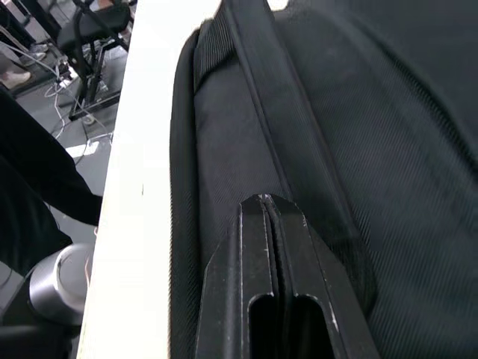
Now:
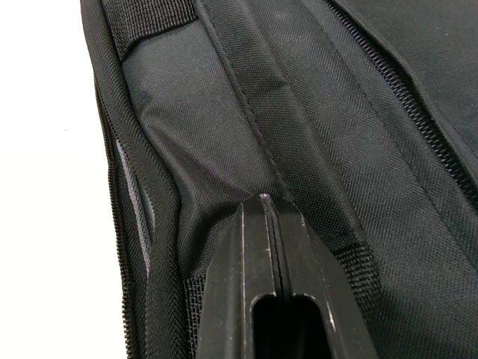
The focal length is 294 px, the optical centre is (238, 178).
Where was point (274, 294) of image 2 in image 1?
on the gripper
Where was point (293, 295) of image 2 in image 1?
on the gripper
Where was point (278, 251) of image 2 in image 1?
on the gripper
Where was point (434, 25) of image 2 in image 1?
out of view
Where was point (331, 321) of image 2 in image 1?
on the gripper
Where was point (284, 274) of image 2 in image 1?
on the gripper
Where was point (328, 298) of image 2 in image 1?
on the gripper
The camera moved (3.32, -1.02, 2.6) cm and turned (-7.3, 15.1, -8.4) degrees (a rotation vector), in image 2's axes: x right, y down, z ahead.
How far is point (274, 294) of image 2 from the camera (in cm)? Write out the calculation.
Match in image 1: it moves with the camera, so can't triangulate
Depth ≈ 5.9 cm
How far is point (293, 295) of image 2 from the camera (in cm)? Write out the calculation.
Match in image 1: it moves with the camera, so can't triangulate
Depth ≈ 5.9 cm
